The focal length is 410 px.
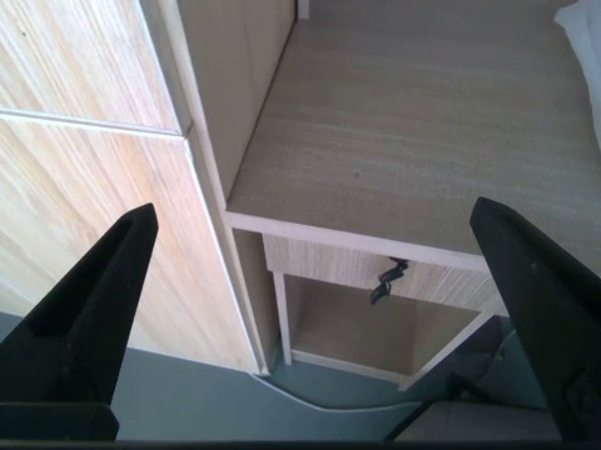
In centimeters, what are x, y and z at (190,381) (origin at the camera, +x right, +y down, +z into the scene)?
(-26.9, 38.7, 98.2)

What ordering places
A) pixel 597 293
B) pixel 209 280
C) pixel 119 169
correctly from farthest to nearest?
pixel 209 280
pixel 119 169
pixel 597 293

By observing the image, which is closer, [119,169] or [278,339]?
[119,169]

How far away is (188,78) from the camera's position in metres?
0.266

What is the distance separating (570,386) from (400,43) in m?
0.524

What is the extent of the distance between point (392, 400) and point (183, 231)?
772 mm

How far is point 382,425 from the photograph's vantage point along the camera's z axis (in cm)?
94.2

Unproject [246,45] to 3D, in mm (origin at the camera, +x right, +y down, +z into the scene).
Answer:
(-49, -160, 365)

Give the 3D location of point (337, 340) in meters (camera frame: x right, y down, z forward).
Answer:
(0.082, 0.262, 0.923)

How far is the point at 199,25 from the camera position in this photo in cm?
26.0

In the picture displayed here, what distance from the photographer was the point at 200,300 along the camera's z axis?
1.891ft

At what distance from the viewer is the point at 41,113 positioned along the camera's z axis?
11.55 inches

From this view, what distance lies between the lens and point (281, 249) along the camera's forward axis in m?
0.462

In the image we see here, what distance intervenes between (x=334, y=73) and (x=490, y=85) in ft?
0.598

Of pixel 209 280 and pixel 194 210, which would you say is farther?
pixel 209 280

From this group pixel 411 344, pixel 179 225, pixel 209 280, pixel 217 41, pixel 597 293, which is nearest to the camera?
pixel 597 293

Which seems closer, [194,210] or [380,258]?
[194,210]

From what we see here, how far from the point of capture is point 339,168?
42.0 cm

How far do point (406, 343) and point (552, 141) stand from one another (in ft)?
1.943

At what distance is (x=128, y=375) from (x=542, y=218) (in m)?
0.965

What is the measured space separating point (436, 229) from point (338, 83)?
0.216m

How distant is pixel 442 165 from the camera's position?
427mm

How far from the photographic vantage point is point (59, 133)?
1.012ft
